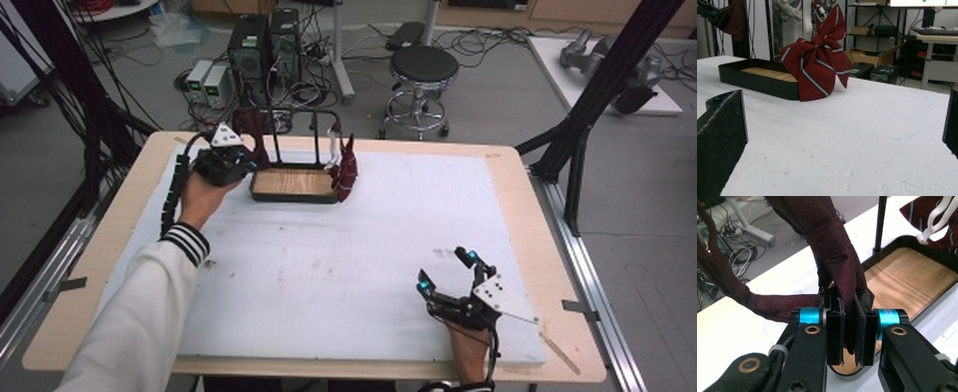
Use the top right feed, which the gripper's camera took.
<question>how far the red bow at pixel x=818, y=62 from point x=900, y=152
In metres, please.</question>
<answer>0.186 m</answer>
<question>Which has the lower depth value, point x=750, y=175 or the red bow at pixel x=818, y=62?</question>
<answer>Point x=750, y=175</answer>
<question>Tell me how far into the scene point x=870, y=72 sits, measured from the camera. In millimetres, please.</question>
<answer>1841 mm</answer>
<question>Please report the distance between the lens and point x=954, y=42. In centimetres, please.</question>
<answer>130.4 cm</answer>
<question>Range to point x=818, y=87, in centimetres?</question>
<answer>37.2 cm</answer>
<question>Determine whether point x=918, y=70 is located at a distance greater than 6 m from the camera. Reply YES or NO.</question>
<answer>NO</answer>
